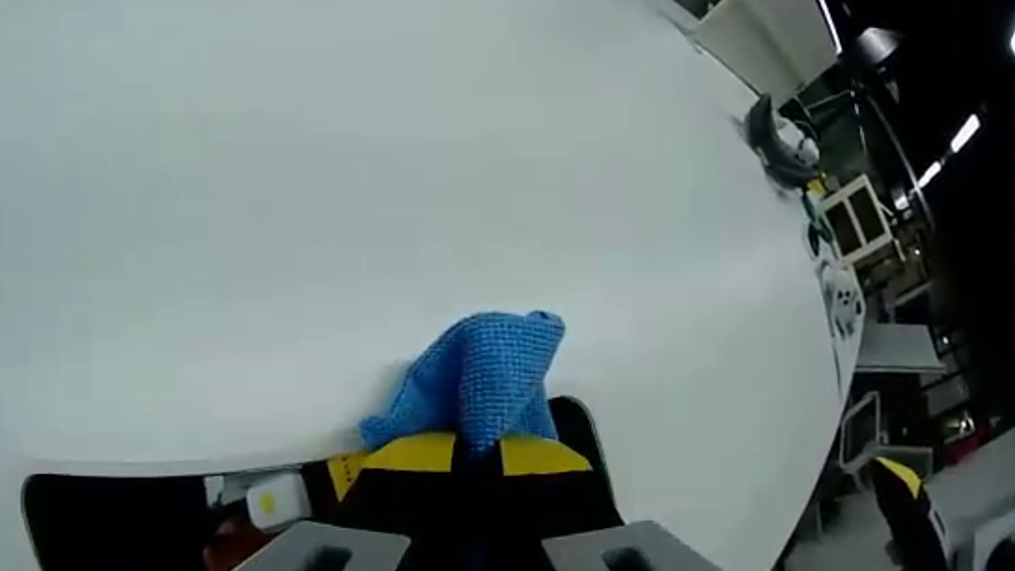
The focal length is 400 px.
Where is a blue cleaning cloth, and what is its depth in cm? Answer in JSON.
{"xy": [474, 381], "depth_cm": 11.6}
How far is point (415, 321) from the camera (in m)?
0.148
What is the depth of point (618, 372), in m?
0.185
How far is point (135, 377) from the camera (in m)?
0.093
